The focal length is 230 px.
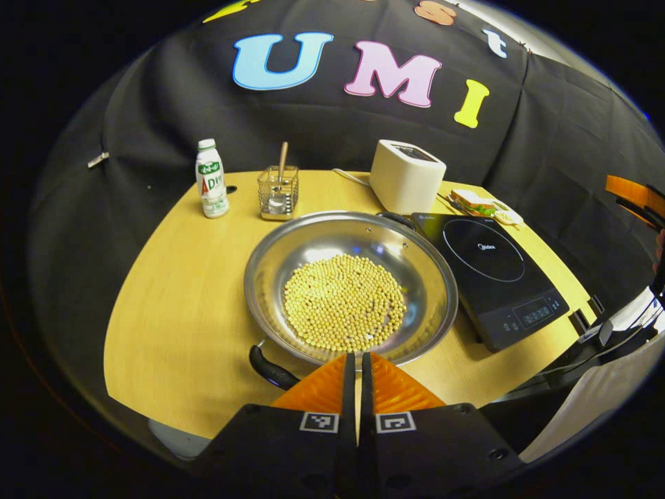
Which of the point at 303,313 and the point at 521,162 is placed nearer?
the point at 303,313

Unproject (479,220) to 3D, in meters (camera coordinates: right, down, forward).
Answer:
(0.355, -0.083, 0.453)

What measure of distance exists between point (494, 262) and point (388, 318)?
0.248m

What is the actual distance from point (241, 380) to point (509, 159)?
1424 mm

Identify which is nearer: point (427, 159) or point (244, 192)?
point (427, 159)

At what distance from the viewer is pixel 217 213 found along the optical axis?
1.522 ft

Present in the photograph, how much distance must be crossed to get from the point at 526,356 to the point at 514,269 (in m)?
0.195

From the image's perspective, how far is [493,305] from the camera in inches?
10.08

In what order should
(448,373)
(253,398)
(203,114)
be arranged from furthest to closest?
(203,114) → (448,373) → (253,398)

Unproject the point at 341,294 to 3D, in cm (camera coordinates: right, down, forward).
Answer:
(1.2, 7.2, 30.6)

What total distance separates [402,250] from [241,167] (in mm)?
690

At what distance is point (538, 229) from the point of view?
2.733ft

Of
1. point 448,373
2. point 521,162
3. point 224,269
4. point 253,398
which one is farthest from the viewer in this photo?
point 521,162

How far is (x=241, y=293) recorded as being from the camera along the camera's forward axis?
1.022 feet

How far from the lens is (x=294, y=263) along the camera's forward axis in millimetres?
325

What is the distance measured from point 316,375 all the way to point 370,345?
0.161m

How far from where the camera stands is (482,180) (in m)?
0.969

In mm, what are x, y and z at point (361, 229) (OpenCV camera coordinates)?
(46, -38, 354)

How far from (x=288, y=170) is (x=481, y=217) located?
50.0 centimetres

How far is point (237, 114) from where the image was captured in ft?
1.899

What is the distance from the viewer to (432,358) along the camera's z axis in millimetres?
242

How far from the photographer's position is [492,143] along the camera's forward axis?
0.796m

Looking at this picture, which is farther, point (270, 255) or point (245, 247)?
point (245, 247)
